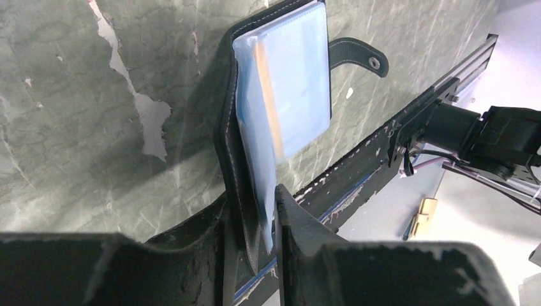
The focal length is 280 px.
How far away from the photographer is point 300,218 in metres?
0.10

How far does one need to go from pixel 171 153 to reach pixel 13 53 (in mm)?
75

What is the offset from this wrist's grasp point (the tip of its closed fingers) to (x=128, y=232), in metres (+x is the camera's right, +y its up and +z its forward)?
(-0.073, -0.026, 0.004)

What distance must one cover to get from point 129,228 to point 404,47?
30.1cm

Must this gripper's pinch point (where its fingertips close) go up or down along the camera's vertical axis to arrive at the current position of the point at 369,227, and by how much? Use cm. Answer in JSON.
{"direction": "down", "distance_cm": 10.9}

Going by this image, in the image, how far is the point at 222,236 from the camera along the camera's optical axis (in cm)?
8.8

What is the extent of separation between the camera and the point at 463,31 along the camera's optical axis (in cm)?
39.3

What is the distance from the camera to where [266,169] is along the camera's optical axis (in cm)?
14.4

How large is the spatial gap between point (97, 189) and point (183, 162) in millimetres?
44

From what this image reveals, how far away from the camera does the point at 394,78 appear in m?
0.30

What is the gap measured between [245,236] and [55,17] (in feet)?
0.37

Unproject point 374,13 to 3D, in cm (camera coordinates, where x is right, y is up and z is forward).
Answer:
(8.6, 11.7, 22.5)

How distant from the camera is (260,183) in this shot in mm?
136

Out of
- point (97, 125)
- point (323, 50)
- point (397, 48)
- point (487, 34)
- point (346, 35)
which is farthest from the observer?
point (487, 34)

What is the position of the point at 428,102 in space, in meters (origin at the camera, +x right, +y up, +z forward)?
(0.227, 0.074, 0.391)

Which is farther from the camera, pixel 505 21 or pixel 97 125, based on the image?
pixel 505 21

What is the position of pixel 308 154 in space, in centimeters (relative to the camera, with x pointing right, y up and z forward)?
(3.5, 0.0, 24.6)

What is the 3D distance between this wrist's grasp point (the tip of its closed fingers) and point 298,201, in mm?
128

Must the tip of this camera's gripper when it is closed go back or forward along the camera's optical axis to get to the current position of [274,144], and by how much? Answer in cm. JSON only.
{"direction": "forward", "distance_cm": 4.3}

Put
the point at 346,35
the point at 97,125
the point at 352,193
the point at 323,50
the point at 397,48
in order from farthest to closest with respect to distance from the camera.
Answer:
the point at 352,193 > the point at 397,48 > the point at 346,35 > the point at 323,50 > the point at 97,125

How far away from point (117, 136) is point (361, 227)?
403mm

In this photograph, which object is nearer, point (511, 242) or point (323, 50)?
point (323, 50)

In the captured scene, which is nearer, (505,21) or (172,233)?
(172,233)

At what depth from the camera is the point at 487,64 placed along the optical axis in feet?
1.86

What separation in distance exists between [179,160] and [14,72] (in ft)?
0.26

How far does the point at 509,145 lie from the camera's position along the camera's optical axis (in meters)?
0.32

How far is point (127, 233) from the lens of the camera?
15.4cm
